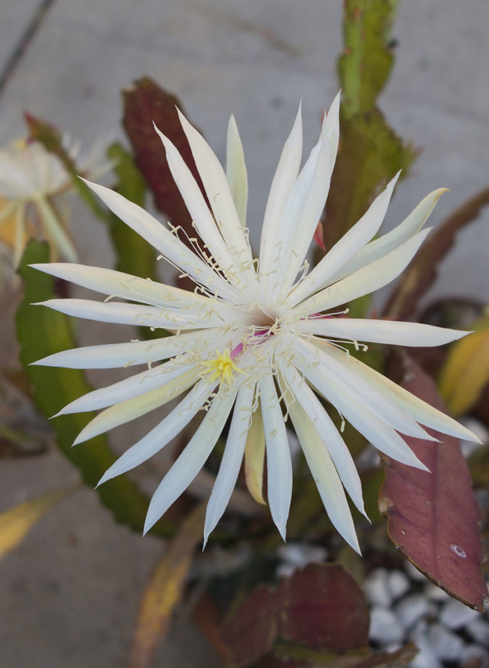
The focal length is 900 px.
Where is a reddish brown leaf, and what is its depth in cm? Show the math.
Location: (151, 145)
Endpoints: (141, 79), (191, 235)
Size in the image = √((191 − 141)² + (235 − 79)²) = 164 px
Physical size ≈ 7.1 cm
Distance from the camera = focal length × physical size ÷ size in the image = 900 × 7.1 ÷ 164 = 39.0 cm
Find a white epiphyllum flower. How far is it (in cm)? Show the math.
Location: (255, 333)
Endpoints: (232, 119), (281, 533)
Size in the image = √((281 − 232)² + (533 − 119)²) = 417 px
Physical size ≈ 14.4 cm
Distance from the camera = focal length × physical size ÷ size in the image = 900 × 14.4 ÷ 417 = 31.1 cm
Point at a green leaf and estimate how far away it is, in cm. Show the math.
Location: (66, 389)
Endpoints: (26, 249), (136, 530)
Size in the image = √((136 − 26)² + (530 − 249)²) = 302 px
Physical size ≈ 13.0 cm
Distance from the camera = focal length × physical size ÷ size in the image = 900 × 13.0 ÷ 302 = 38.7 cm
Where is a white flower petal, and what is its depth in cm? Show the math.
Location: (128, 286)
Endpoints: (30, 265), (221, 306)
Size in the image = √((221 − 30)² + (306 − 265)²) = 195 px
Physical size ≈ 6.8 cm
Distance from the camera = focal length × physical size ÷ size in the image = 900 × 6.8 ÷ 195 = 31.4 cm
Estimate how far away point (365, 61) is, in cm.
39.1
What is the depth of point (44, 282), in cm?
35.7
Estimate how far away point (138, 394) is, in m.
0.31
